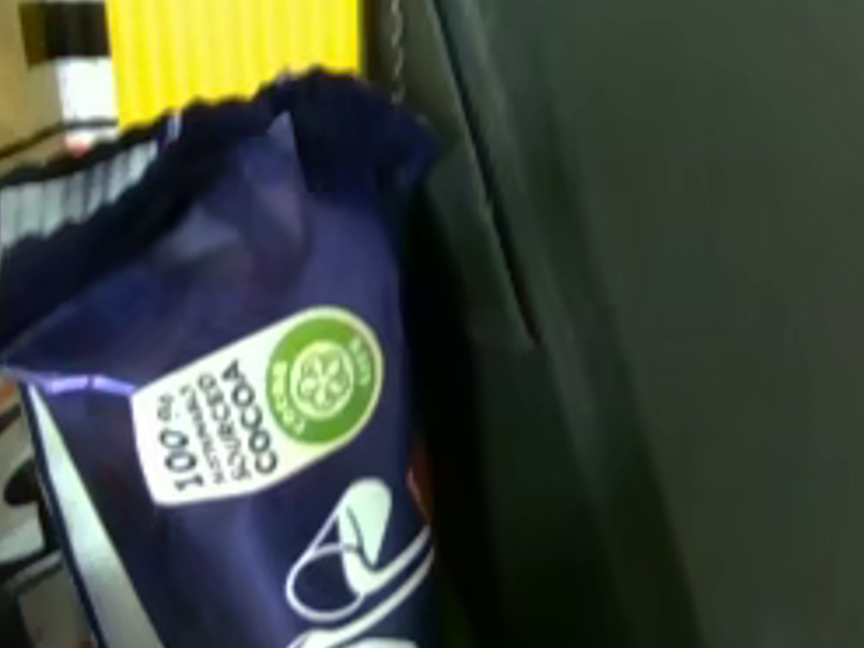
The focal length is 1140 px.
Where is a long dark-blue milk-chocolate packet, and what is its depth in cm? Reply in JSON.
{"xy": [197, 246], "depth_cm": 8.2}
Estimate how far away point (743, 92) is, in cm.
11.5
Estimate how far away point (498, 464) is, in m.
0.100
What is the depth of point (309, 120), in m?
0.087
